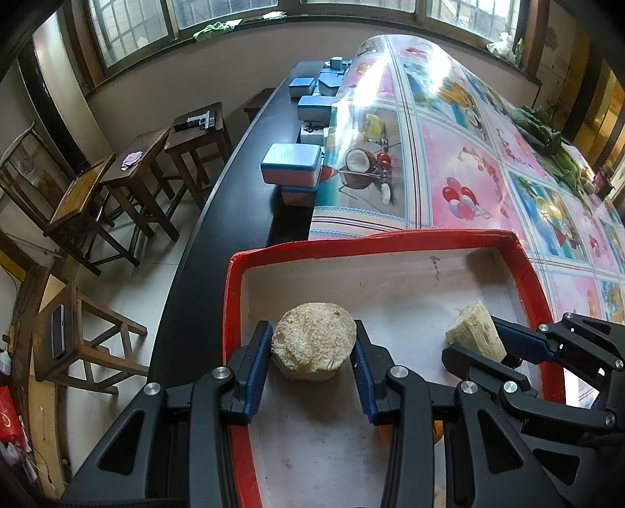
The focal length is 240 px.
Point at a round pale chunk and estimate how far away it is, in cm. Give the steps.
Location: (313, 339)
Endpoints: (272, 341), (354, 341)
Size in pixels = 354 - 272 = 82 px
True size ≈ 3.6 cm
Depth = focal length * true size / size in pixels = 240 * 3.6 / 82 = 10.5 cm
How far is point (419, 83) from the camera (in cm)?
21.4
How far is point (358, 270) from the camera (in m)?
0.145
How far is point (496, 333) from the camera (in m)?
0.098
